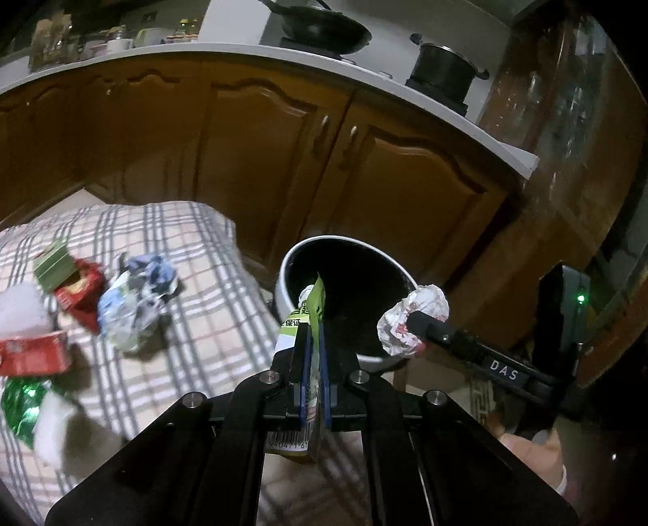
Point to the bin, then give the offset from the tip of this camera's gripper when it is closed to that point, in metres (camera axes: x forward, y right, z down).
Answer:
(344,291), offset (0.291, 0.054, 0.007)

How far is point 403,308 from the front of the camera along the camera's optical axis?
7.89 inches

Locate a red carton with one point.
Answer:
(32, 356)

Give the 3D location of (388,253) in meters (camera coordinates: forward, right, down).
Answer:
(0.686, 0.213, -0.039)

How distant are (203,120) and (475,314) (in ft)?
3.102

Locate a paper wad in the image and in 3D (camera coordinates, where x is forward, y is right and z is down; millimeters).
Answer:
(133, 299), at (160, -141, 26)

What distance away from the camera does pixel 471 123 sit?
1.289ft

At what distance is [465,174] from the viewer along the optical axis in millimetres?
495

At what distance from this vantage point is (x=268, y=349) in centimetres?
22.8

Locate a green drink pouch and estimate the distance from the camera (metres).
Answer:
[314, 307], 0.130 metres

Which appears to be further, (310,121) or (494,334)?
(494,334)

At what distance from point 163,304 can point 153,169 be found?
30.73 inches

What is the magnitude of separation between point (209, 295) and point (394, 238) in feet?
1.750

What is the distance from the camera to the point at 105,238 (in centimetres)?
24.9

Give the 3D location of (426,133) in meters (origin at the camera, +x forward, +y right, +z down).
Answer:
(0.474, 0.262, -0.306)

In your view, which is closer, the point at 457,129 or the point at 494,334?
the point at 457,129

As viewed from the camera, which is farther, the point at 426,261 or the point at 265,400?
the point at 426,261

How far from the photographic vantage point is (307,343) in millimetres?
102

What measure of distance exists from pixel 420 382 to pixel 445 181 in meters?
0.726

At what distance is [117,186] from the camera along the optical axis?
844mm

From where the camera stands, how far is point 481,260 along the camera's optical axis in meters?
0.629

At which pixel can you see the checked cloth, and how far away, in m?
(194,315), 0.234 m
